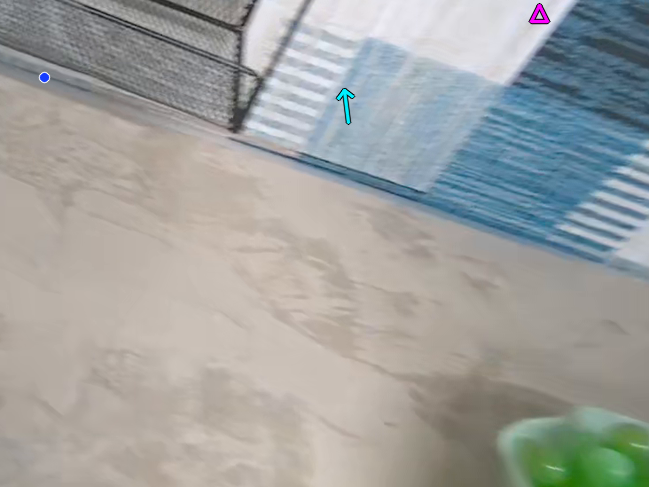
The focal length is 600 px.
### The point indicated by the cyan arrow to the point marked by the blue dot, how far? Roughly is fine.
0.26 m or so.

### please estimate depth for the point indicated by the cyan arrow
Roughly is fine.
Approximately 0.56 m.

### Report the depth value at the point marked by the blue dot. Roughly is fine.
0.46 m, roughly.

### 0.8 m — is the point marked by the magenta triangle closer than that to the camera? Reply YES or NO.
YES

